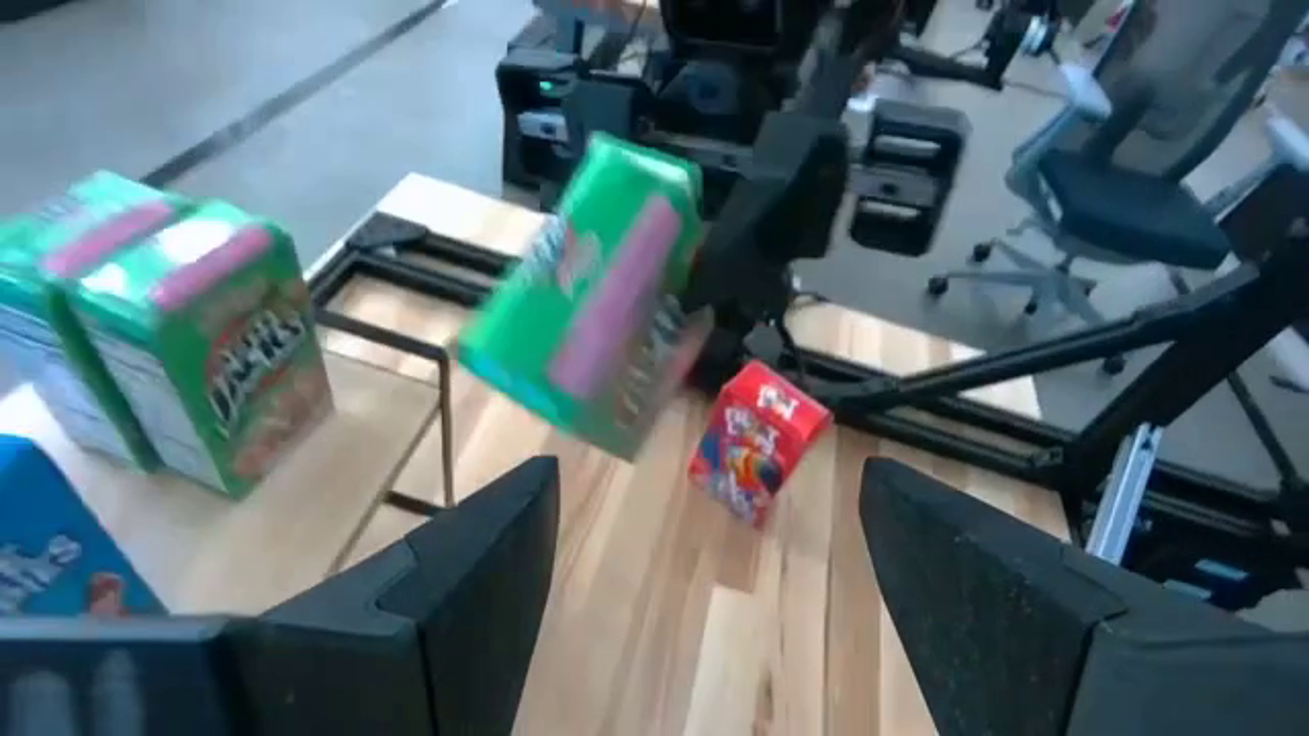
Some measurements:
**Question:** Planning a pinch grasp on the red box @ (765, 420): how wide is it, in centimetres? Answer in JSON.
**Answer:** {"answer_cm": 7.1}

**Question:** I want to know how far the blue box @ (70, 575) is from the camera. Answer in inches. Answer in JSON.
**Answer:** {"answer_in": 8.8}

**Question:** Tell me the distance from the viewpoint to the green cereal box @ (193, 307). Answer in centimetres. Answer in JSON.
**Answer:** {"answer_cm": 25.3}

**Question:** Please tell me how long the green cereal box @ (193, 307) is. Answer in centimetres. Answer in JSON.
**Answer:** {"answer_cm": 11.7}

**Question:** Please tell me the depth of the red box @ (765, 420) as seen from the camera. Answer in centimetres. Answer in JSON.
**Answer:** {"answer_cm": 47.8}

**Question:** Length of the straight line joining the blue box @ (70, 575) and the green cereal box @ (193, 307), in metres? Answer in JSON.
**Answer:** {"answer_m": 0.101}

